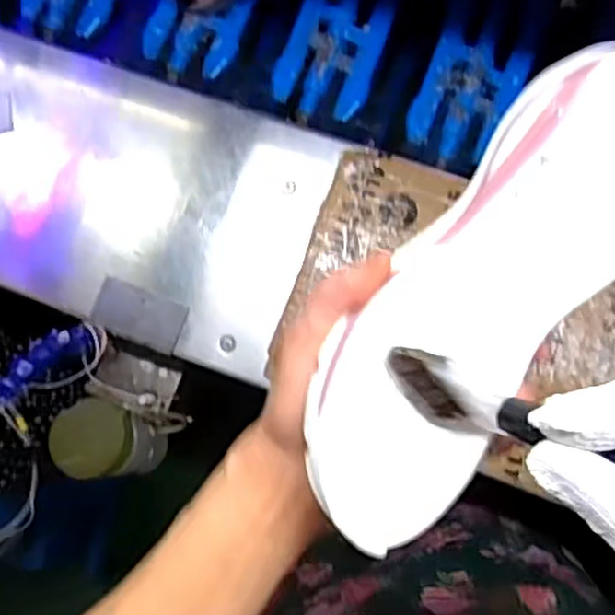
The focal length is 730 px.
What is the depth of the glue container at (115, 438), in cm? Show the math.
Opposite edges: (48, 438), (167, 438)
True size ~ 11.5 cm
Apparent size = 167 - 48 = 119 px
Distance = focal length * true size / apparent size = 730 * 11.5 / 119 = 70.5 cm
